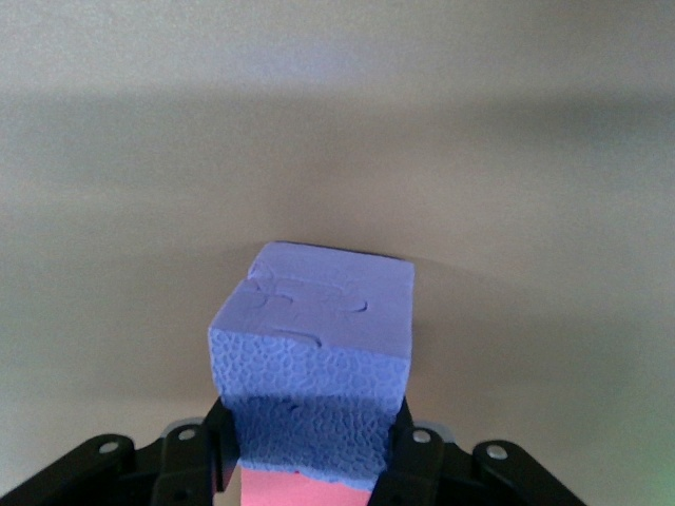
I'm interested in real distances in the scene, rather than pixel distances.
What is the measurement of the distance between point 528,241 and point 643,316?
0.07 m

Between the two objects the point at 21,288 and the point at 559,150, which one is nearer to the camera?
the point at 559,150

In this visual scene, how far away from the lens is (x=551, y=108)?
0.14 metres

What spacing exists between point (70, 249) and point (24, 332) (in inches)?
2.18

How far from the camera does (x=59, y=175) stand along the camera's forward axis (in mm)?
156

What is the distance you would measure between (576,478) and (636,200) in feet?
0.52

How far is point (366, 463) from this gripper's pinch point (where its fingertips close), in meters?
0.04

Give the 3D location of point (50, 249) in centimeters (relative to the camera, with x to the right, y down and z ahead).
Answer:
(-12.3, -0.3, 17.1)

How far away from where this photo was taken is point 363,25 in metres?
0.13

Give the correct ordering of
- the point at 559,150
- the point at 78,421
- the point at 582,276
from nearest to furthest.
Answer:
the point at 559,150, the point at 582,276, the point at 78,421

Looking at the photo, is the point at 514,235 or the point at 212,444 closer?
the point at 212,444

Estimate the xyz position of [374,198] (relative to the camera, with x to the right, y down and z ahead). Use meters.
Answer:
(0.013, -0.022, 0.155)

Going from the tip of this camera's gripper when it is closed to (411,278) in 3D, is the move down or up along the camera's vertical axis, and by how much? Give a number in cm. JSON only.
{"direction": "up", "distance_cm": 5.4}

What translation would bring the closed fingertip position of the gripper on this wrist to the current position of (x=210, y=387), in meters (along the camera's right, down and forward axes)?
(-0.055, 0.003, 0.039)

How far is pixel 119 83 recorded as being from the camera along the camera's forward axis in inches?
5.51

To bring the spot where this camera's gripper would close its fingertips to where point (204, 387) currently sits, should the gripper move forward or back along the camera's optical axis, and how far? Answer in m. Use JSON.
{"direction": "forward", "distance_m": 0.039}

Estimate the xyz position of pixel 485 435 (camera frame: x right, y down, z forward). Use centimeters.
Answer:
(7.5, 9.2, 20.9)

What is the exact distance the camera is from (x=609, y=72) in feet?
0.43

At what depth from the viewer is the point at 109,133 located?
0.15m

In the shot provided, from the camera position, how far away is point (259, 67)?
0.14m

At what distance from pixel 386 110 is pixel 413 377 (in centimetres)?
12.2

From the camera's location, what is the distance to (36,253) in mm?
172

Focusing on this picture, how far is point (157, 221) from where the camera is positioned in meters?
0.16

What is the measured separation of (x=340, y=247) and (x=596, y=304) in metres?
0.11

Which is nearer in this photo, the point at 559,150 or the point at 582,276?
the point at 559,150

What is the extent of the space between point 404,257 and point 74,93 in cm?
13.4

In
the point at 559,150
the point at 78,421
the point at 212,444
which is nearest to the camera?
the point at 212,444
